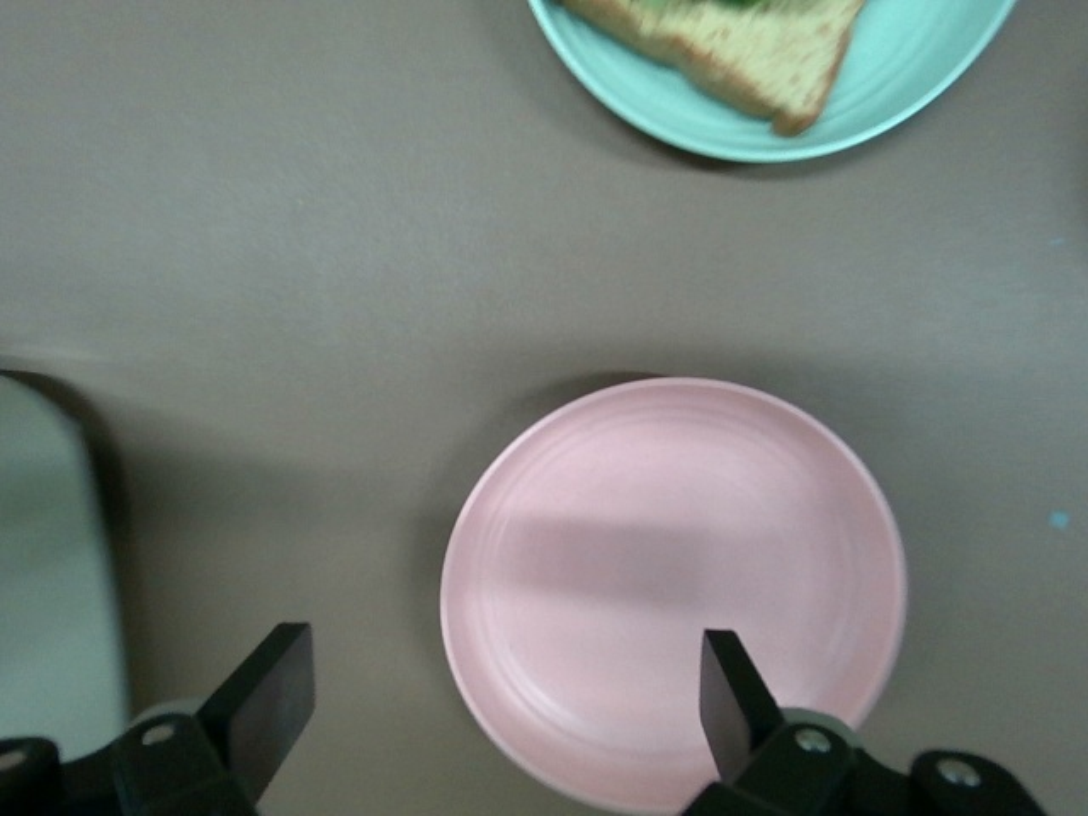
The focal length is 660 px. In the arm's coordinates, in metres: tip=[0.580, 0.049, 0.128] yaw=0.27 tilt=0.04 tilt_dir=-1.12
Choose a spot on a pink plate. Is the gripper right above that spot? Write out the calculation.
Pink plate: pixel (663, 510)
Where the gripper would land: (524, 520)
Offset right in the image ≈ 0.063 m
Offset up in the image ≈ 0.002 m
Image right, in the arm's axes = (cos(yaw), sin(yaw)) = (cos(0.27), sin(0.27)) = (0.964, 0.267)
Image up, in the arm's axes = (-sin(yaw), cos(yaw)) = (-0.267, 0.964)
Move = offset right × image right + offset up × image up = 0.063 × (0.964, 0.267) + 0.002 × (-0.267, 0.964) = (0.060, 0.019) m
New position = tip + move = (0.580, 0.049) + (0.060, 0.019) = (0.640, 0.068) m
Length of the move = √(0.060² + 0.019²) = 0.063 m
Lined up (within 0.02 m)? 0.063 ≥ 0.02, so no
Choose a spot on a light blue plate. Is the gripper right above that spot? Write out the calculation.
Light blue plate: pixel (912, 46)
Where the gripper would land: (524, 520)
Offset right in the image ≈ 0.160 m
Offset up in the image ≈ 0.194 m
Image right, in the arm's axes = (cos(yaw), sin(yaw)) = (cos(0.27), sin(0.27)) = (0.964, 0.267)
Image up, in the arm's axes = (-sin(yaw), cos(yaw)) = (-0.267, 0.964)
Move = offset right × image right + offset up × image up = 0.160 × (0.964, 0.267) + 0.194 × (-0.267, 0.964) = (0.102, 0.230) m
New position = tip + move = (0.580, 0.049) + (0.102, 0.230) = (0.682, 0.279) m
Length of the move = √(0.102² + 0.230²) = 0.252 m
Lined up (within 0.02 m)? 0.252 ≥ 0.02, so no
